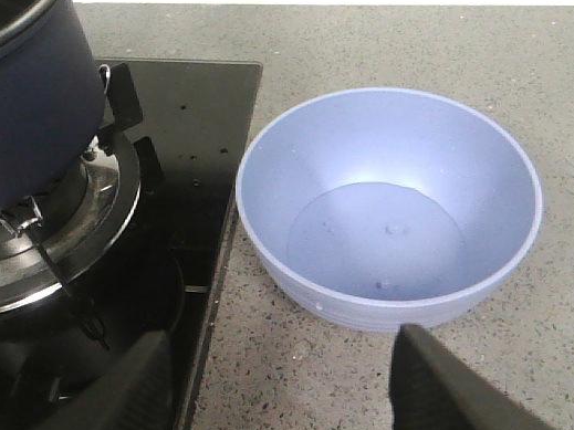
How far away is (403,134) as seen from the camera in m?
0.327

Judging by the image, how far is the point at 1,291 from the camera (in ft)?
1.021

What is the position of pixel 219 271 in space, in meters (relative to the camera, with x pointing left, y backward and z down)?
(0.041, -0.327, 0.034)

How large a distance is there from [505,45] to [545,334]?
27.4 cm

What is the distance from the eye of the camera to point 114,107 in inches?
14.80

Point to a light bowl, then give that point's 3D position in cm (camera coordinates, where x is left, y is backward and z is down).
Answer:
[389,203], at (-6.5, -34.1, -0.7)

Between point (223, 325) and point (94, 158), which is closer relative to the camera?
point (223, 325)

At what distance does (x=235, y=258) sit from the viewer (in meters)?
0.333

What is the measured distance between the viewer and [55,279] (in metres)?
0.315

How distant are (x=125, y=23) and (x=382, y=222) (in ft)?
1.110

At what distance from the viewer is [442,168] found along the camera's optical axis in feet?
1.069

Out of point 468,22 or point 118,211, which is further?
point 468,22

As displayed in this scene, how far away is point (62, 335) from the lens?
298mm

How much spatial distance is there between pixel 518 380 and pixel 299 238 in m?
0.140

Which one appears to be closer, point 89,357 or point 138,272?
point 89,357

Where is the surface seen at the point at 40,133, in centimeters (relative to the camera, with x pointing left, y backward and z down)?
(12.1, -26.8, -4.0)

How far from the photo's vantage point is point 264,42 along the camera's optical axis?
487 millimetres

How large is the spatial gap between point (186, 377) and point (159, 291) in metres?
0.056
